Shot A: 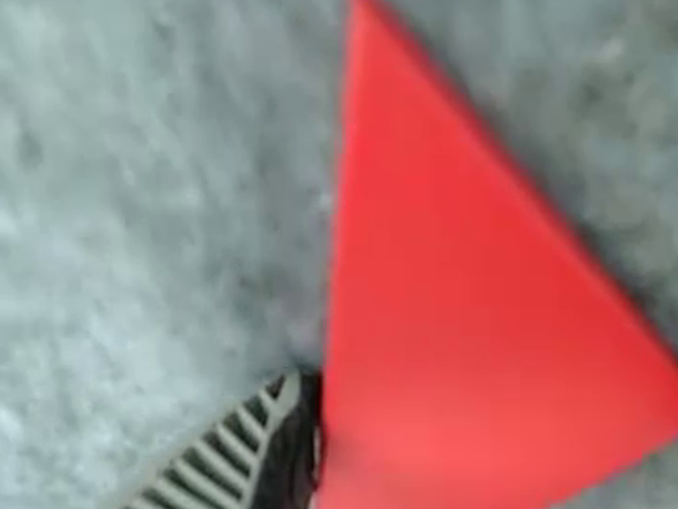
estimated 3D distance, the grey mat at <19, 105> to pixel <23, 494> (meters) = 0.069
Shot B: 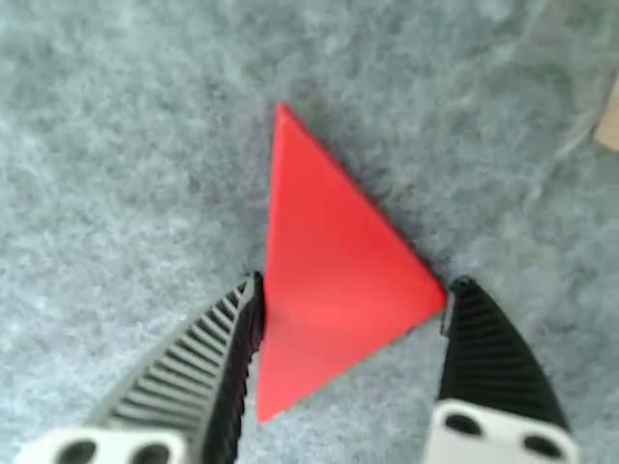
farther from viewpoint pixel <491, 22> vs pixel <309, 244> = pixel <309, 244>
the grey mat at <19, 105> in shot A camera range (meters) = 0.098
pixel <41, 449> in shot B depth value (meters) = 0.069
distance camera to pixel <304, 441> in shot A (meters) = 0.114
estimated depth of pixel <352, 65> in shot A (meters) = 0.090
